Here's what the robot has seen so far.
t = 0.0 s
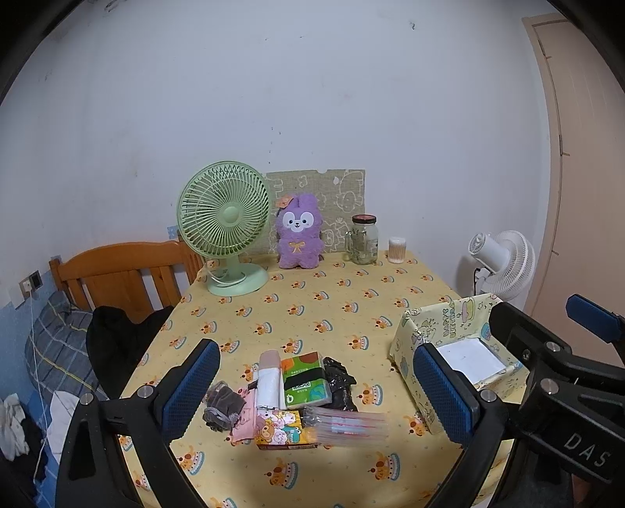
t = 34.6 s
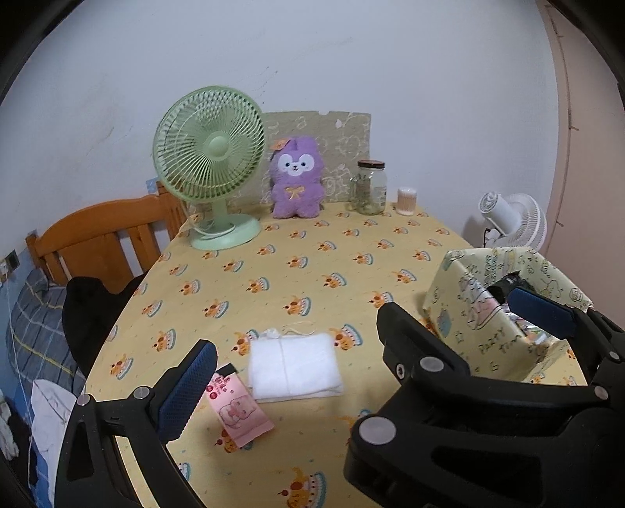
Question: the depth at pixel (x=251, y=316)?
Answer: 311 millimeters

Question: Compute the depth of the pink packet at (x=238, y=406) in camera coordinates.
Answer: 193 millimeters

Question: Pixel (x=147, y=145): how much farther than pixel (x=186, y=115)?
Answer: 218 millimeters

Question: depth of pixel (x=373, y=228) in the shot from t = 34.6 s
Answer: 546 millimeters

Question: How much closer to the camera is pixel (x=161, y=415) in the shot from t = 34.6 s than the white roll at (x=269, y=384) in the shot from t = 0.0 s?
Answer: 239 millimeters

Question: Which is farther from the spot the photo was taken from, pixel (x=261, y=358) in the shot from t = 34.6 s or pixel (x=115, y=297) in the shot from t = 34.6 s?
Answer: Pixel (x=115, y=297) in the shot from t = 34.6 s

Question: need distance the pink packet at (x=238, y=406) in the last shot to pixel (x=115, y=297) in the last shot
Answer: 856 millimeters

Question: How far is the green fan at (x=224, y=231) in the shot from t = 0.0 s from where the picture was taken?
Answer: 478 millimeters

